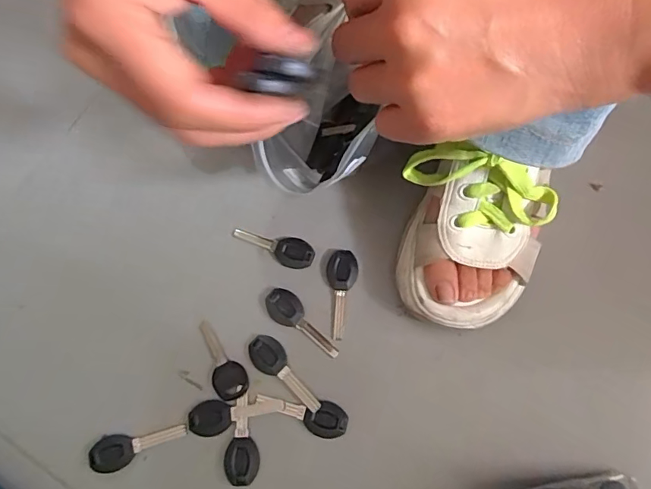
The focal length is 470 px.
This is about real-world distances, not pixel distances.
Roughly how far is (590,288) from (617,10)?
33.7cm

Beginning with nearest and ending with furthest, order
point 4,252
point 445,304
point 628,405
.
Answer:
1. point 445,304
2. point 628,405
3. point 4,252

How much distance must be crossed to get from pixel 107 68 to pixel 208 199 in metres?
0.274

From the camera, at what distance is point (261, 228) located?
41.6cm

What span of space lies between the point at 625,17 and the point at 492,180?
0.176 metres

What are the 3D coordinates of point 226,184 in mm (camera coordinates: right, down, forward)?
(-91, -55, 432)

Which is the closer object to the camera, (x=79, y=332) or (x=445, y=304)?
(x=445, y=304)

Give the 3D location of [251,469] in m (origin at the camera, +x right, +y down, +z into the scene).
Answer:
(-0.056, 0.169, 0.354)

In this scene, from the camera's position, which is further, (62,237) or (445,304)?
(62,237)

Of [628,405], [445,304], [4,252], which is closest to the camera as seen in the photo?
[445,304]

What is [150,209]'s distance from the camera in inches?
17.01

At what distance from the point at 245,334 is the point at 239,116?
25.4 cm

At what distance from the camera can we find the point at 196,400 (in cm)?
37.6

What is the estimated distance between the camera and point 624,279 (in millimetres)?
421

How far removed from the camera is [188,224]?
42.6 cm

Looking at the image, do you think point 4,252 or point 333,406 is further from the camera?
point 4,252

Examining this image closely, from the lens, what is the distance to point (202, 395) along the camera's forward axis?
0.376m

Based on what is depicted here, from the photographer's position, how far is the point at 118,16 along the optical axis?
0.148 metres

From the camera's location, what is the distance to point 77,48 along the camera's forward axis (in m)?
0.159

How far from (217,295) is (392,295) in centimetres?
15.0

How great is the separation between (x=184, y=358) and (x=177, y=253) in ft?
0.305

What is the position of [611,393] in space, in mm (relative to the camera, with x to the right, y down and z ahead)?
(237, 123, 389)

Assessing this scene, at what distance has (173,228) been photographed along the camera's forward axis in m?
0.427
